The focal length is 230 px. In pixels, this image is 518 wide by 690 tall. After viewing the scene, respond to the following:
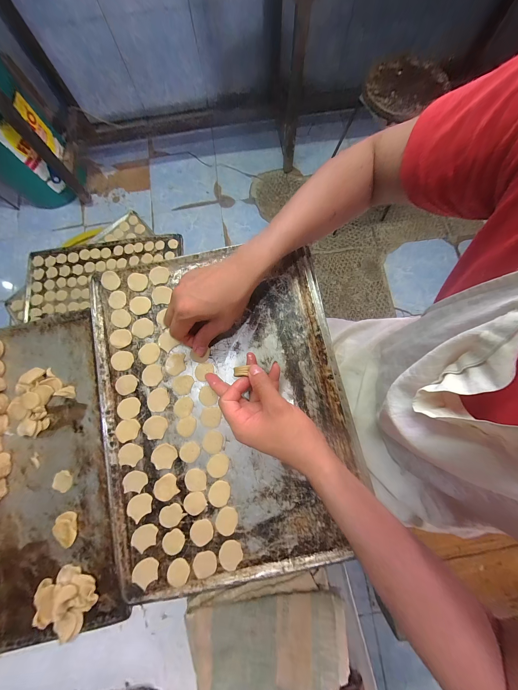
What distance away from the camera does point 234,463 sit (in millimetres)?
321

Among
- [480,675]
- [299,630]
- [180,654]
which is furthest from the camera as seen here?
[180,654]

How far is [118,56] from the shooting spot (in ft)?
4.237

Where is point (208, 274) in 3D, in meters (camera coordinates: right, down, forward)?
(-0.061, -0.085, 0.276)

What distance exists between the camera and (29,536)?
345 millimetres

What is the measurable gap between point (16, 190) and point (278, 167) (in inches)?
61.05

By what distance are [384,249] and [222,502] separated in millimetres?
1411

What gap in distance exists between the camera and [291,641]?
0.282 metres

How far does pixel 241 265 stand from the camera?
0.267 m

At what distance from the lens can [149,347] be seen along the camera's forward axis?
34.6cm

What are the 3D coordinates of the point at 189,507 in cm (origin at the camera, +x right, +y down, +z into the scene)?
(-9.4, 21.9, 31.1)

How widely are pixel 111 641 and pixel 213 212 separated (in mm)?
1541

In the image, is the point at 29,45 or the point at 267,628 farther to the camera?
the point at 29,45

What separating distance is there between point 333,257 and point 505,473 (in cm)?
124.8

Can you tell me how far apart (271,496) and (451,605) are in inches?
7.53

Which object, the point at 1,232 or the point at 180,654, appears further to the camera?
the point at 1,232

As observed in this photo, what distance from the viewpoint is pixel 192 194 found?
1367mm

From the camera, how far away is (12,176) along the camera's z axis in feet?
4.066

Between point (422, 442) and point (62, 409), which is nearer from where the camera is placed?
point (422, 442)

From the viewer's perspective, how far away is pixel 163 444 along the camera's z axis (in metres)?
0.325

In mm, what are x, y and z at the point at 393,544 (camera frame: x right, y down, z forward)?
(134, 198, 229)

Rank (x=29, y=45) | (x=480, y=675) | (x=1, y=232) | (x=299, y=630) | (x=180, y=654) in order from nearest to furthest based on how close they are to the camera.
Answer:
(x=480, y=675)
(x=299, y=630)
(x=180, y=654)
(x=29, y=45)
(x=1, y=232)

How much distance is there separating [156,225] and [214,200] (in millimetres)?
368
